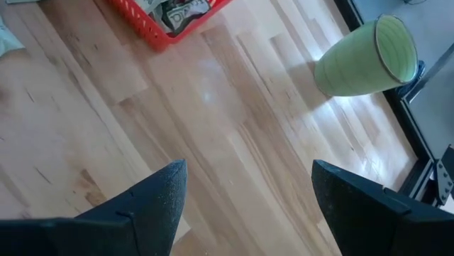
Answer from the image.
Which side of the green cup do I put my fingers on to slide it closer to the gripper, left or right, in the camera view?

right

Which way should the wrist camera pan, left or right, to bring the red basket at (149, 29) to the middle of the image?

left

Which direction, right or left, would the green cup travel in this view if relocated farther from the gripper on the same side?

right

